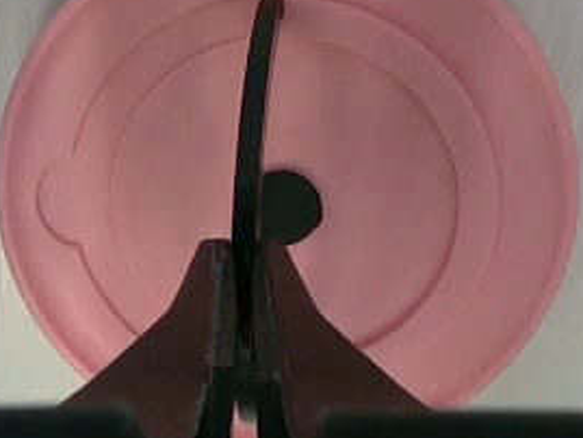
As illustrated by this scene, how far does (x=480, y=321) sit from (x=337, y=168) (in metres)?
0.047

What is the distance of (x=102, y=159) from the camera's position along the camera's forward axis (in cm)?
17.9

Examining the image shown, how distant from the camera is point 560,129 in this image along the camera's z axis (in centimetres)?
17.8

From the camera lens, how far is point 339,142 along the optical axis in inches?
7.14

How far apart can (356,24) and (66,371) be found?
115mm

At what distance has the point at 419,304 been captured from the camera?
19.3 cm

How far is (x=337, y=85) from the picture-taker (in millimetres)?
177

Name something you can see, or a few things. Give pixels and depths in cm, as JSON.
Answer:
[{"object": "pink lid", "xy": [421, 165], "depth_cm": 18.2}]

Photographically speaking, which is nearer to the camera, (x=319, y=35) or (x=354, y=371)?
(x=354, y=371)

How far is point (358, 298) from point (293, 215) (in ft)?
0.082

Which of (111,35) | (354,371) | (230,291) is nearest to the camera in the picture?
(354,371)

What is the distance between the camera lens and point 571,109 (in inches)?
7.39

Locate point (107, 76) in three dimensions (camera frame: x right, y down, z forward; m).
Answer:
(-0.038, -0.030, 0.173)

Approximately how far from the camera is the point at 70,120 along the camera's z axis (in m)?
0.176

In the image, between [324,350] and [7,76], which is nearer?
[324,350]

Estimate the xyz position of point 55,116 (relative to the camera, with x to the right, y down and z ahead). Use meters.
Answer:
(-0.050, -0.022, 0.176)

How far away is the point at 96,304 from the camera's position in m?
0.192

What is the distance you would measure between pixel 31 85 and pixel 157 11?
3.1cm
